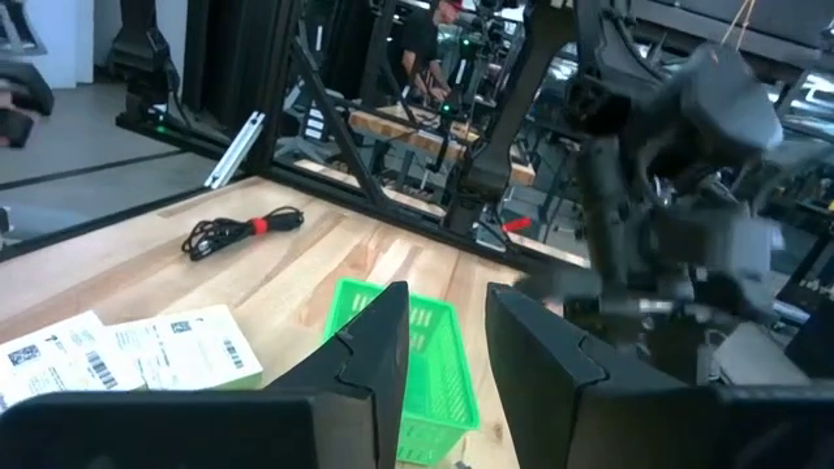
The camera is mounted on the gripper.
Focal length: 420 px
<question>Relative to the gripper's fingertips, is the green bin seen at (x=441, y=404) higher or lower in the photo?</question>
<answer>lower</answer>
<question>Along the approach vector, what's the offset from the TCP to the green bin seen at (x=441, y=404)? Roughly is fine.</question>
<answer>17cm</answer>
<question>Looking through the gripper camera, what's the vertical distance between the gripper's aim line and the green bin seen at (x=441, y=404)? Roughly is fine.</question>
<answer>19cm down</answer>
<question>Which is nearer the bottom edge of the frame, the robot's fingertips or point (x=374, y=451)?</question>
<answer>point (x=374, y=451)</answer>
